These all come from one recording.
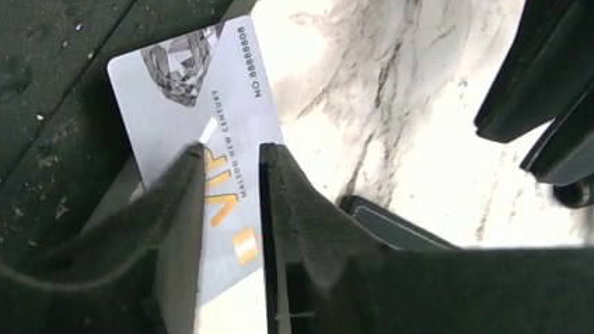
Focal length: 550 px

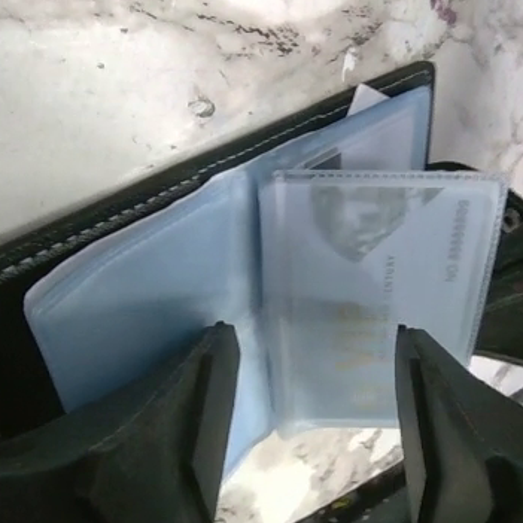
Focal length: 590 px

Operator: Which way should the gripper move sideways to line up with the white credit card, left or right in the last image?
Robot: right
